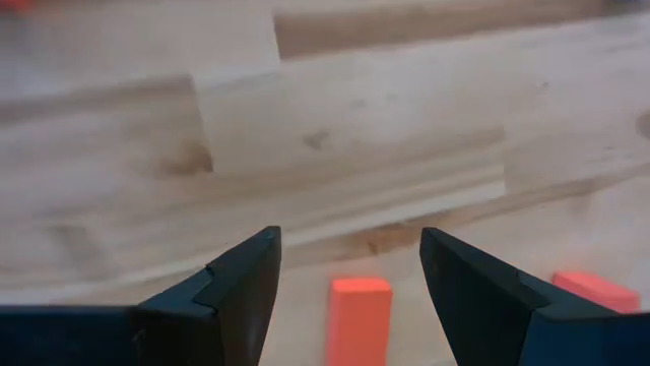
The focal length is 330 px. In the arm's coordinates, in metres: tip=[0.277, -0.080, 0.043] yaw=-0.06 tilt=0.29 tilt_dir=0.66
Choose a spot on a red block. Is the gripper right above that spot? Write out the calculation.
Red block: pixel (362, 295)
Where the gripper would land: (321, 205)
Error right in the picture ≈ 0.018 m
Error up in the picture ≈ -0.046 m
Picture right, in the arm's axes = (cos(yaw), sin(yaw)) = (cos(-0.06), sin(-0.06)) = (0.998, -0.060)
Picture up, in the arm's axes = (-sin(yaw), cos(yaw)) = (0.060, 0.998)
Move = error right × picture right + error up × picture up = 0.018 × (0.998, -0.060) + (-0.046) × (0.060, 0.998) = (0.015, -0.047) m
Target = tip + move = (0.277, -0.080) + (0.015, -0.047) = (0.292, -0.127) m
Length of the move = √(0.015² + (-0.047)²) = 0.049 m
Lined up (within 0.02 m)? 0.049 ≥ 0.02, so no
